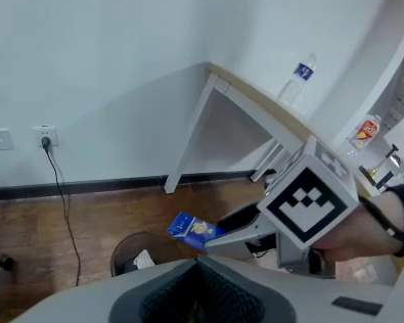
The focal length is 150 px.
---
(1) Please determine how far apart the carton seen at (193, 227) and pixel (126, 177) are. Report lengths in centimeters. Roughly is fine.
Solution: The vector from the carton seen at (193, 227) to pixel (126, 177) has a length of 67cm.
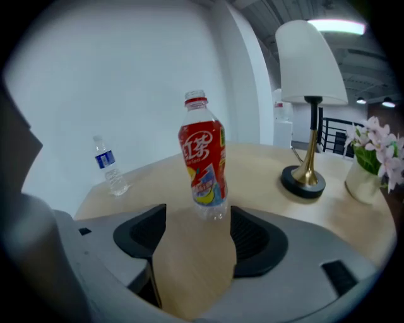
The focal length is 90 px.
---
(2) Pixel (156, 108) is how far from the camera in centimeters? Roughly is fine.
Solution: From the lens, pixel (156, 108) is about 50cm away.
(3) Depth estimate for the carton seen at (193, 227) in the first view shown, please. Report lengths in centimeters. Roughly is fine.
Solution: The carton seen at (193, 227) in the first view shown lies at roughly 22cm from the camera.
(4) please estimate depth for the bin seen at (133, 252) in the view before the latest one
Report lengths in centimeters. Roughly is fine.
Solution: The bin seen at (133, 252) in the view before the latest one lies at roughly 58cm from the camera.
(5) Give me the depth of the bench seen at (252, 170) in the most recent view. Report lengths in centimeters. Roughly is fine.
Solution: From where the picture was taken, the bench seen at (252, 170) in the most recent view is about 30cm away.
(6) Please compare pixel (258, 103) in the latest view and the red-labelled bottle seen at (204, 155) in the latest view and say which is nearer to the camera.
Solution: For pixel (258, 103) in the latest view versus the red-labelled bottle seen at (204, 155) in the latest view, closer to the camera is the red-labelled bottle seen at (204, 155) in the latest view.
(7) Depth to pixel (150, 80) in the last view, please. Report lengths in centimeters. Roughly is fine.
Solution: Pixel (150, 80) in the last view is at a depth of 43cm.
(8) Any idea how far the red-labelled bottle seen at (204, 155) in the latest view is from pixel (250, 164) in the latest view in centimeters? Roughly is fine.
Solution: A string stretched from the red-labelled bottle seen at (204, 155) in the latest view to pixel (250, 164) in the latest view would measure 30cm.
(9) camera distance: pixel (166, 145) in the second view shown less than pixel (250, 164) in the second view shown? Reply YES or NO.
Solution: NO
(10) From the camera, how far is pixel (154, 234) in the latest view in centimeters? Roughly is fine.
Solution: The camera's distance to pixel (154, 234) in the latest view comes out to 6cm.
